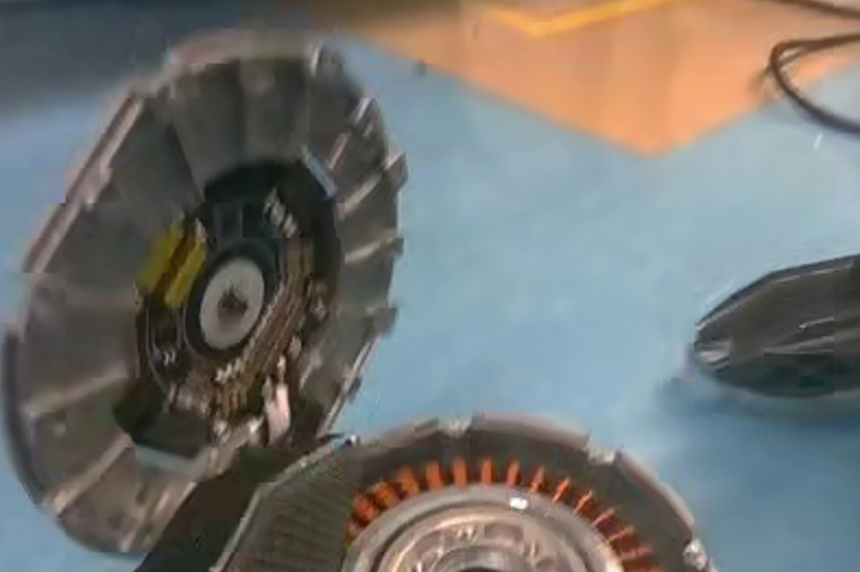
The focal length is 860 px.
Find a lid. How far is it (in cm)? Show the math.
Pixel: (201, 313)
Edge pixels: (63, 526), (344, 71)
Size in pixels = √((344 - 63)² + (526 - 71)²) = 535 px
True size ≈ 8.6 cm
Distance = focal length × true size / size in pixels = 860 × 8.6 / 535 = 13.8 cm
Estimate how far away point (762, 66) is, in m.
0.524
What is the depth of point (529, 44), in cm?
51.0
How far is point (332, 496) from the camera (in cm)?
9.4
